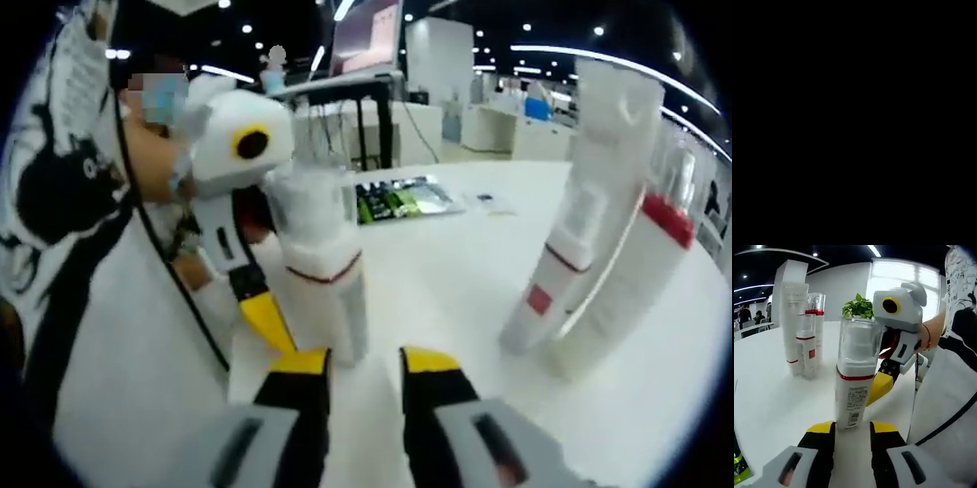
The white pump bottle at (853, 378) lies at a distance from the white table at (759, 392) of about 183mm.
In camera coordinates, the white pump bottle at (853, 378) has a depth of 77mm.
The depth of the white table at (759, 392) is 130mm.
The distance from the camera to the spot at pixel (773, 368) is 204mm.
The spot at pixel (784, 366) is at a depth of 218mm.
